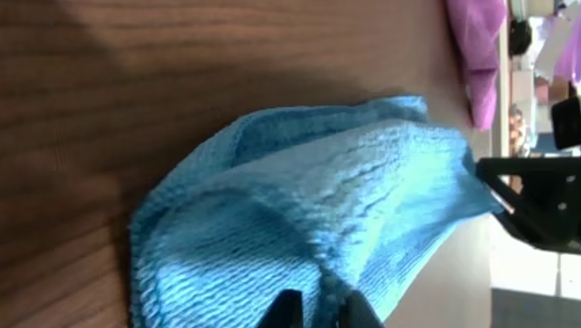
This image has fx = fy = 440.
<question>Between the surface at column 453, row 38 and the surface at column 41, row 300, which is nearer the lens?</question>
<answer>Pretty sure it's the surface at column 41, row 300.</answer>
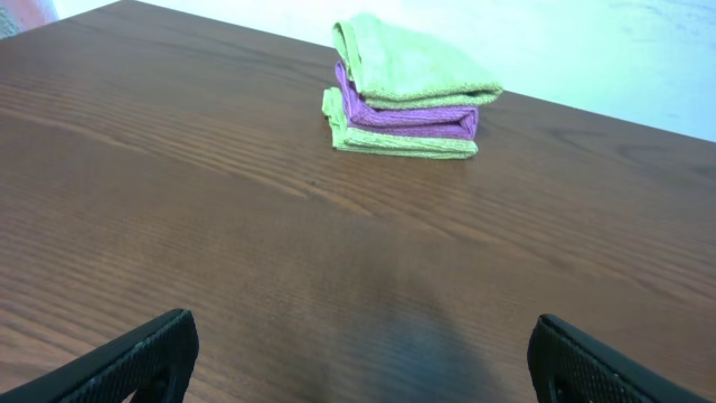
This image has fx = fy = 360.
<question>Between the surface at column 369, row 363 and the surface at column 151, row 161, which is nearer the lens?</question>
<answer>Pretty sure it's the surface at column 369, row 363.</answer>
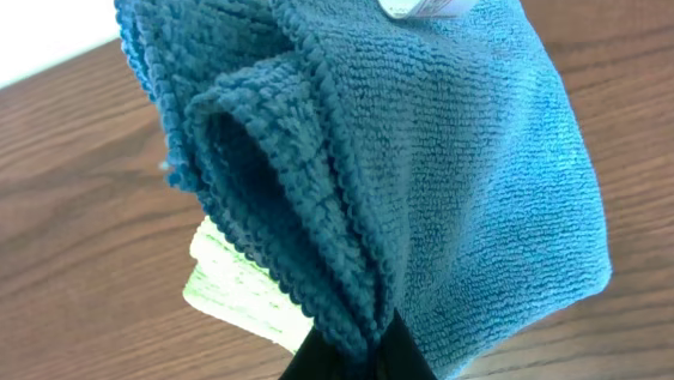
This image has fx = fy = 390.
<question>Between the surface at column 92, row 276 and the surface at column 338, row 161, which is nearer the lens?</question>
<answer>Pretty sure it's the surface at column 338, row 161.</answer>
